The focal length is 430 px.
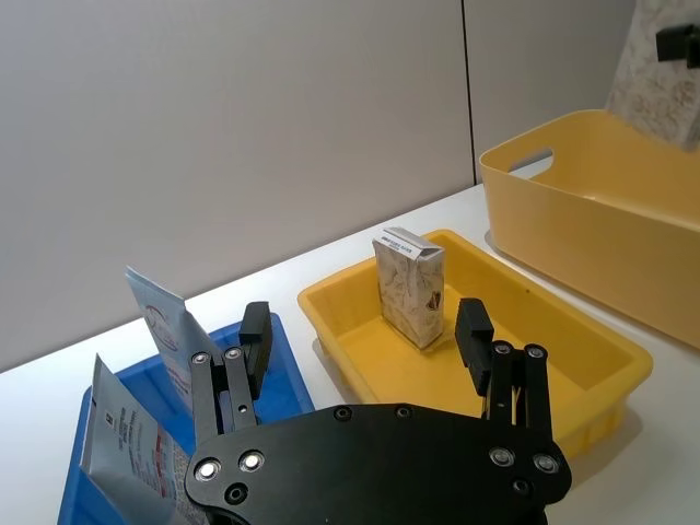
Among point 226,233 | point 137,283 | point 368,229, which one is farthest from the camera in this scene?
point 368,229

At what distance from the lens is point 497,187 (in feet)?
1.539

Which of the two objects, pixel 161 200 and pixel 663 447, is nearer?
pixel 663 447

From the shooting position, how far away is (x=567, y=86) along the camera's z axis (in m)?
0.745

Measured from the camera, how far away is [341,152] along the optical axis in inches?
23.43

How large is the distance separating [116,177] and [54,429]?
0.883 feet

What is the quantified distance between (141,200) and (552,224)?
448 millimetres

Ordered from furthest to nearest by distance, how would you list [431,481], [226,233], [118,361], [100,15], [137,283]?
[226,233], [118,361], [100,15], [137,283], [431,481]

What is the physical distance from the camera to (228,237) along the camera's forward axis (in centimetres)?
56.4

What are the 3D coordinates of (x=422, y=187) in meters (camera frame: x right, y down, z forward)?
(0.118, -0.123, 0.691)

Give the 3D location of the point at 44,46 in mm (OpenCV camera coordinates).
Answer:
(-285, -204, 399)

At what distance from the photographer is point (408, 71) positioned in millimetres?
591

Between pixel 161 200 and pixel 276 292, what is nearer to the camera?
pixel 161 200

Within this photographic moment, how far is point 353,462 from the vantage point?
0.105m

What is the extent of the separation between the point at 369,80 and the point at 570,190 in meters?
0.310

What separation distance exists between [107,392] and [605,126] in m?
0.583

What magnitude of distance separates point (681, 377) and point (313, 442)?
38.5 cm

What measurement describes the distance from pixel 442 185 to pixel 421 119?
0.121 m

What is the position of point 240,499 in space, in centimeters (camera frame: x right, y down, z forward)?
(-2.5, 5.5, 9.9)

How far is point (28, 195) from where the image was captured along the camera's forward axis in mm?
439

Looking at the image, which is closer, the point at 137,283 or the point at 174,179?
the point at 137,283

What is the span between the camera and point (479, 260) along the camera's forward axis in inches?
16.94

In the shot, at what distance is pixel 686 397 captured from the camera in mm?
345
